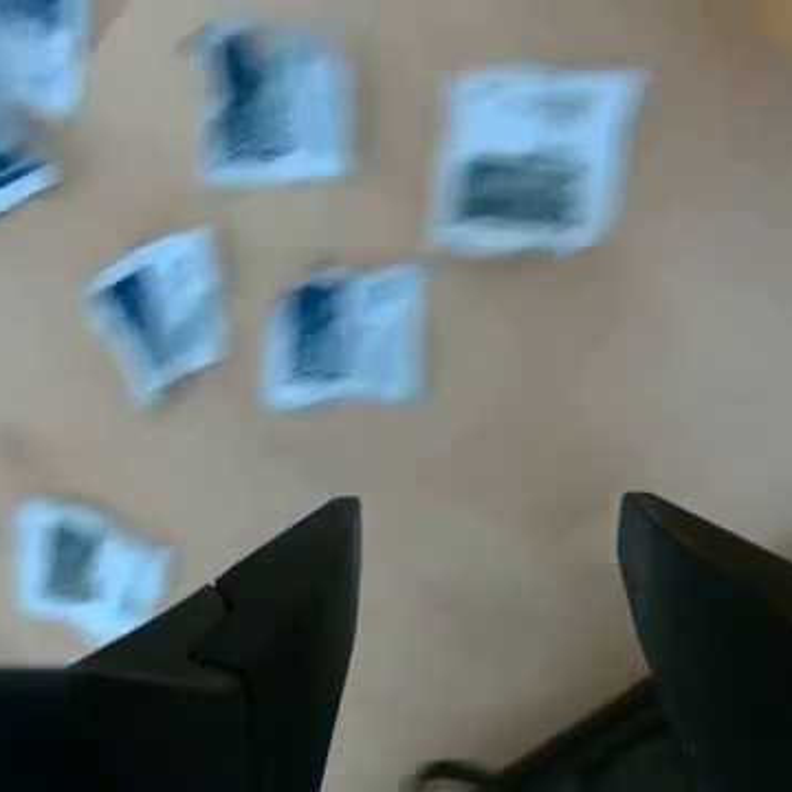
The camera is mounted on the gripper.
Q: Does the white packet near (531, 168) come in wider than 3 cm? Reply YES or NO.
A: YES
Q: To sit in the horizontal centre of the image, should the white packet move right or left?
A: left
